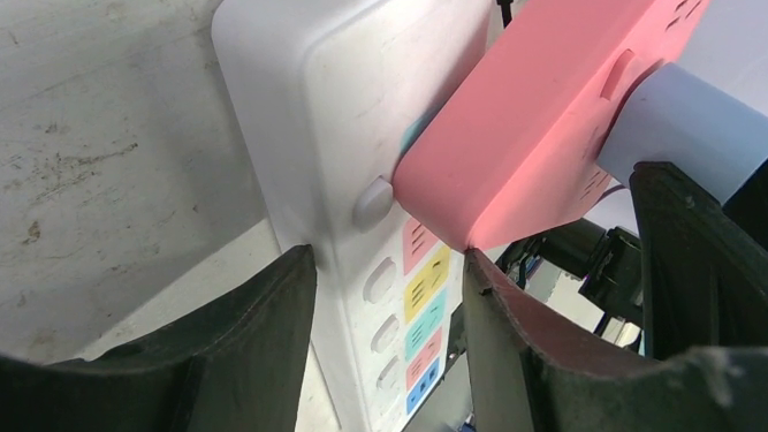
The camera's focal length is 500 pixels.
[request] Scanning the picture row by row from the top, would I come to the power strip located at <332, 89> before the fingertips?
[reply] Yes
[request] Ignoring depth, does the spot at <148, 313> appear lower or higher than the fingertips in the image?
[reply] Lower
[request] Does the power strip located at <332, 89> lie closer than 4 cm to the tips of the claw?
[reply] No
